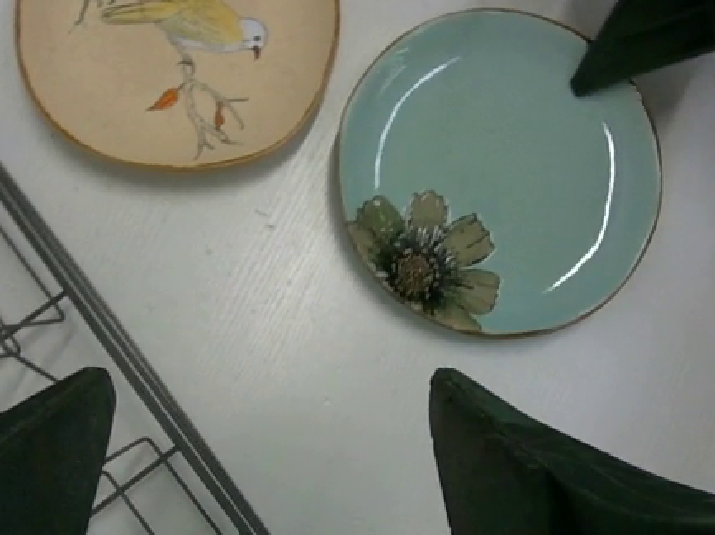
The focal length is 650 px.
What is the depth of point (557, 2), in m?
0.424
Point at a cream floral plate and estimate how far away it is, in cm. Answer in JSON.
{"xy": [179, 27], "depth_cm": 40.2}
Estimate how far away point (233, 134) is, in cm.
39.2
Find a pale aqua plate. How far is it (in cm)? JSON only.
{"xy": [502, 195], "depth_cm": 40.7}
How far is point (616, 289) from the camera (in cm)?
39.3
